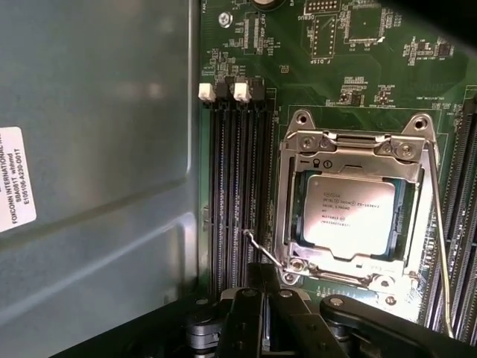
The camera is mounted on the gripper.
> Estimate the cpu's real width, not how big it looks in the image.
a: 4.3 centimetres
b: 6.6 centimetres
a: 4.3 centimetres
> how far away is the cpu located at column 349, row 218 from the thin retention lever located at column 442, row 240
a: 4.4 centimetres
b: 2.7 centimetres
a: 4.4 centimetres
